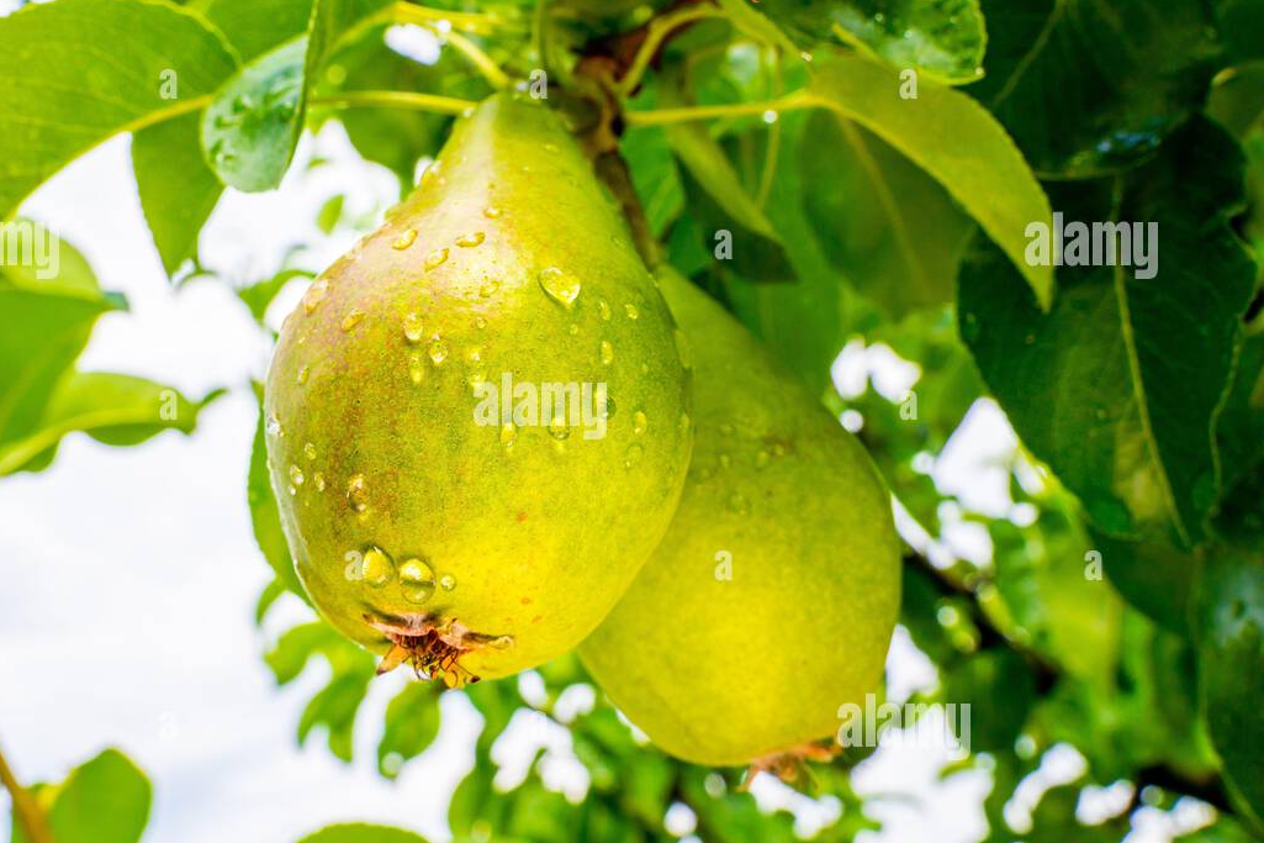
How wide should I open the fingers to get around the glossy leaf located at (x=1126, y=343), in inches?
Looks like 2.1 inches.
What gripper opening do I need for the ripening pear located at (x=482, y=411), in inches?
Best guess: 2.4 inches.
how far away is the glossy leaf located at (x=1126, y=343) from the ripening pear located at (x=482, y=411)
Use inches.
Estimated: 5.9 inches.
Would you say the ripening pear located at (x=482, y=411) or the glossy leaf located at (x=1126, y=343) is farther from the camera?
The more distant is the glossy leaf.
